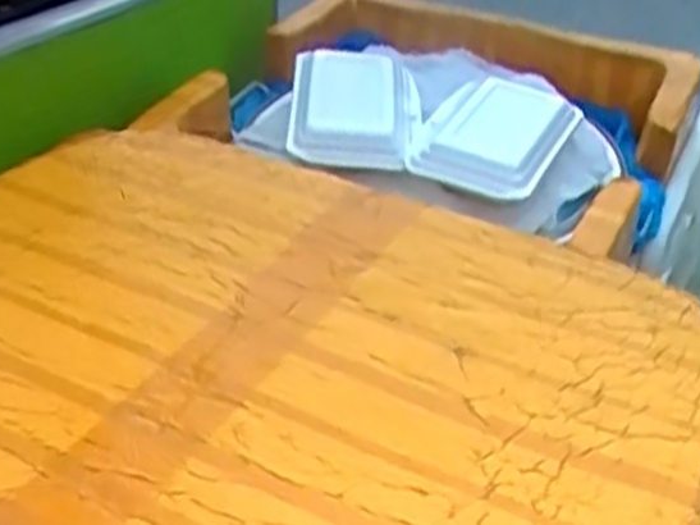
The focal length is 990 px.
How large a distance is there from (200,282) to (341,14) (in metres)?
0.528

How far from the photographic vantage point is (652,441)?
49.9 centimetres

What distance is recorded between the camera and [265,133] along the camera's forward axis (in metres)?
0.944

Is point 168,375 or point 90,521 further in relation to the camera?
point 168,375

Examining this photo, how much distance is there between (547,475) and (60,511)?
0.759 feet

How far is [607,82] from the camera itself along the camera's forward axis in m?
0.968

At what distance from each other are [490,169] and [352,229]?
198 millimetres

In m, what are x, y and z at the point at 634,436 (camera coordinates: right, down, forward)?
(0.143, 0.087, 0.502)

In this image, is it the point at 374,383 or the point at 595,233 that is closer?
the point at 374,383

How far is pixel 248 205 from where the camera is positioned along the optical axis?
2.137 feet

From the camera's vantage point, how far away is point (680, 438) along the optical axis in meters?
0.501

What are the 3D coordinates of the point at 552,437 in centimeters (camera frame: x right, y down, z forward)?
(10.2, 8.8, 50.1)

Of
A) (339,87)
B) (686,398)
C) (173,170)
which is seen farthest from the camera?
(339,87)

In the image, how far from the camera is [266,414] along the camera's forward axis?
0.510 m

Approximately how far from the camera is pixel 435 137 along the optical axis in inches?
31.85

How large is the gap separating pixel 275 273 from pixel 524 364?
166 millimetres

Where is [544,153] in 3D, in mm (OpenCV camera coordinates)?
(159, -90, 815)

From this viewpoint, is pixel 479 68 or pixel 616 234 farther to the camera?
pixel 479 68

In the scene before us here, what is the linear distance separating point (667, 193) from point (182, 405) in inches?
20.82

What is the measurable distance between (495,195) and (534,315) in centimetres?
23.4

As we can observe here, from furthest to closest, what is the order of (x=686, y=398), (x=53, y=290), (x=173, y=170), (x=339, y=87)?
(x=339, y=87)
(x=173, y=170)
(x=53, y=290)
(x=686, y=398)

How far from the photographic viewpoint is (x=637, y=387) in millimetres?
529

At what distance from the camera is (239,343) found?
0.548m
